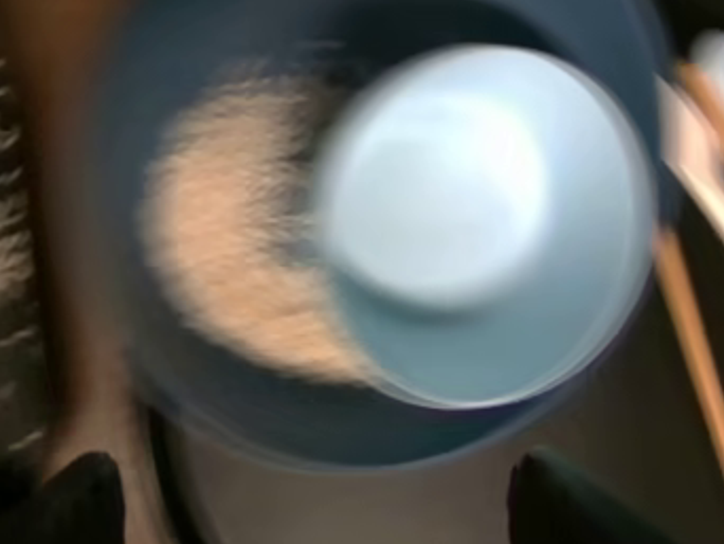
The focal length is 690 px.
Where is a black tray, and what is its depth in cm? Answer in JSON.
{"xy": [297, 538], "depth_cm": 28.8}
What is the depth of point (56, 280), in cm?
27.2
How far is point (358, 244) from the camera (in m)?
0.263
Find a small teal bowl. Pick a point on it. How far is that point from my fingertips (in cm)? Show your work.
Where the fingertips would meet: pixel (311, 487), depth ≈ 9.5 cm
Small teal bowl: pixel (485, 178), depth ≈ 26.5 cm
Forward = object depth - fingertip depth = 26.5 - 9.5 = 17.0 cm
Right of the fingertips ≈ 6.5 cm
Down from the fingertips ≈ -5.9 cm
Total distance = √(forward² + right² + down²) = √(17.0² + 6.5² + (-5.9)²) = 19.1 cm
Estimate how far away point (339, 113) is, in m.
0.259
